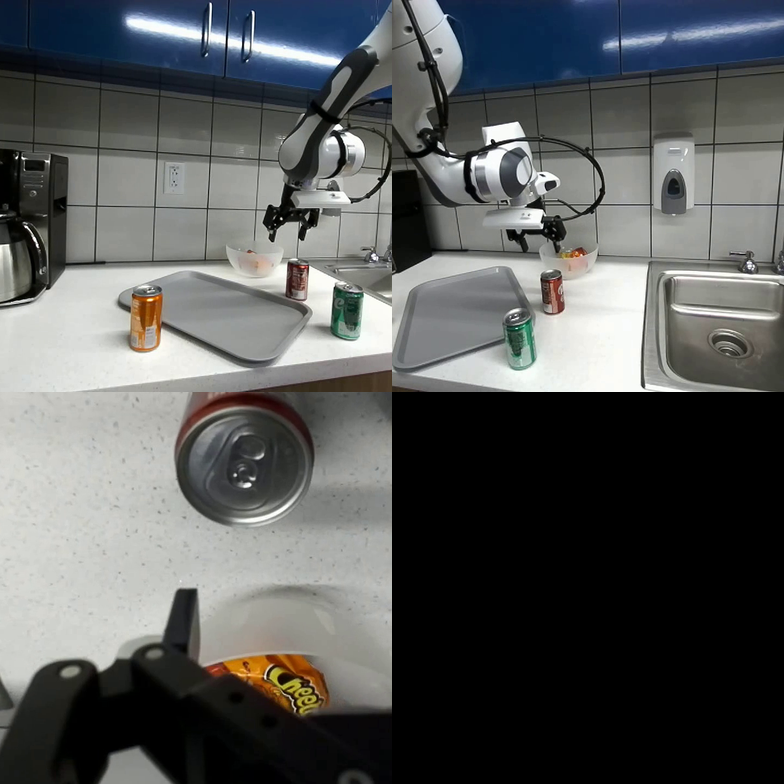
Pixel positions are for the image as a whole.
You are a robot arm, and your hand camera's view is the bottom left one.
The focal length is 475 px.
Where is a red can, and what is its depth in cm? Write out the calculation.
Pixel: (242, 427)
Edges: (175, 444), (302, 413)
Size in pixels = √((302 − 175)² + (444 − 413)²) = 131 px
Real size ≈ 4.9 cm
Depth = focal length × real size ÷ size in pixels = 475 × 4.9 ÷ 131 = 17.8 cm
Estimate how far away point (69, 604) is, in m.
0.387
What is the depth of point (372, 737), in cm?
8.7
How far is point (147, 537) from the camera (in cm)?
34.1
